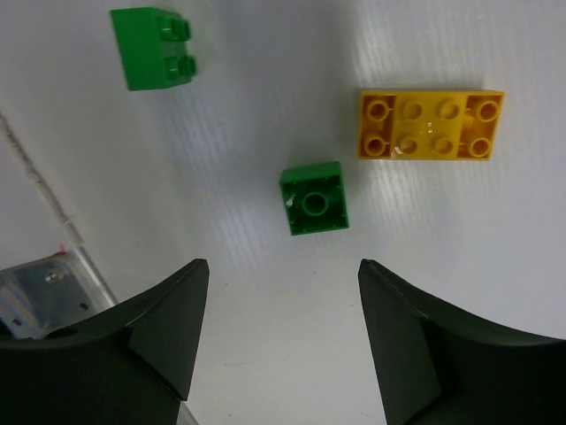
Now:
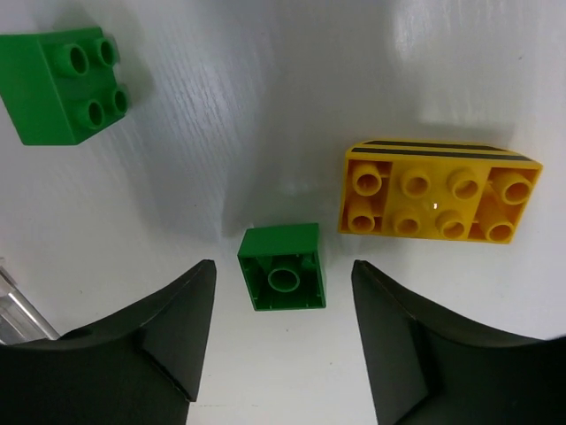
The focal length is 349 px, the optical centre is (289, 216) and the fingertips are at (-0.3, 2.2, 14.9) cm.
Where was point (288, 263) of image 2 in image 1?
[318, 189]
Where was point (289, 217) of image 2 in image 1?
[317, 158]
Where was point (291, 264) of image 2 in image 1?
[321, 187]
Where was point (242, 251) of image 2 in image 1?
[283, 179]
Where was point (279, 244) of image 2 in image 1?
[311, 172]
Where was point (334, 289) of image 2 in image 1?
[355, 214]
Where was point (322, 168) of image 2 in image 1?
[342, 115]
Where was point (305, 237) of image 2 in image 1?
[331, 167]
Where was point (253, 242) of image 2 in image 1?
[291, 173]
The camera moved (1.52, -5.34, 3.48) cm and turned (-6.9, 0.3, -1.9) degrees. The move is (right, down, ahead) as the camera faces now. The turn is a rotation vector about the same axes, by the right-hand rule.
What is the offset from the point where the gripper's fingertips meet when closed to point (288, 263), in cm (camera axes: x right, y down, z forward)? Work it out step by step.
In image 1: (318, 189)
Lens distortion: small
Without the rotation = (318, 189) rotated by (6.9, -0.3, 1.9) degrees = (318, 147)
Parallax in y = 147 - 263 = -116 px
Pixels from centre = 147 - 216 = -69 px
Depth = (focal length * move down - pixels from centre * move ahead) / parallax = (349 * (-5.34) - (-69) * 3.48) / (-116) = (-1863.66 - (-240.12)) / (-116) = -1623.54 / (-116) = 14.0 cm
Right of the camera = (x - centre x) * depth / focal length = (288 - 289) * 14.0 / 349 = 0.0 cm
Down from the camera = (y - centre y) * depth / focal length = (263 - 216) * 14.0 / 349 = 1.9 cm
From the fingertips = (right, down, depth) - fingertips = (0.0, 1.9, 14.0) - (-0.3, 2.2, 14.9) = (0.3, -0.3, -0.9) cm
Between the fingers? yes
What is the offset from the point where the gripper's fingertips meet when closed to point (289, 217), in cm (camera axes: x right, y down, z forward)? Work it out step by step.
In image 1: (317, 158)
Lens distortion: small
Without the rotation = (317, 158) rotated by (6.9, -0.3, 1.9) degrees = (319, 115)
Parallax in y = 115 - 217 = -102 px
Pixels from centre = 115 - 216 = -101 px
Depth = (focal length * move down - pixels from centre * move ahead) / parallax = (349 * (-5.34) - (-101) * 3.48) / (-102) = (-1863.66 - (-351.48)) / (-102) = -1512.18 / (-102) = 14.8 cm
Right of the camera = (x - centre x) * depth / focal length = (289 - 289) * 14.8 / 349 = 0.0 cm
Down from the camera = (y - centre y) * depth / focal length = (217 - 216) * 14.8 / 349 = 0.0 cm
From the fingertips = (right, down, depth) - fingertips = (0.0, 0.0, 14.8) - (-0.3, 2.2, 14.9) = (0.3, -2.2, -0.1) cm
Between the fingers? no
